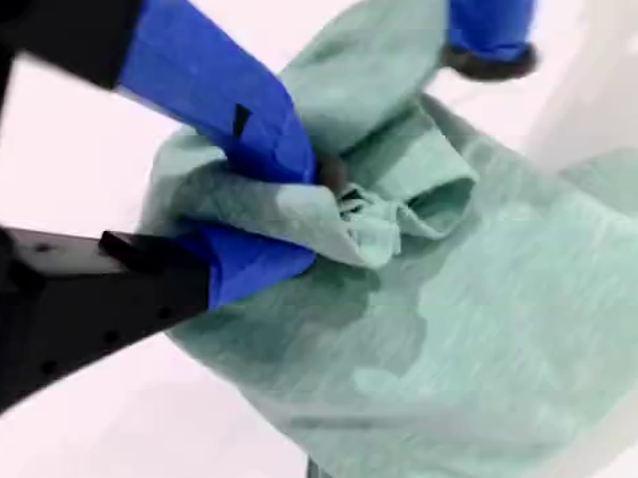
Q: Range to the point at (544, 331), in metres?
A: 0.144 m.
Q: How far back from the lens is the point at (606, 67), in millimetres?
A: 219 mm.
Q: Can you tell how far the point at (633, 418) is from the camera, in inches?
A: 6.1 in.
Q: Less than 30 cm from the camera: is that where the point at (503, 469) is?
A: Yes.
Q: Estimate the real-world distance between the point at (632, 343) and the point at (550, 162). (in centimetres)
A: 9.0 cm.
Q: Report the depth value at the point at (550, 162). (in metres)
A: 0.210 m.
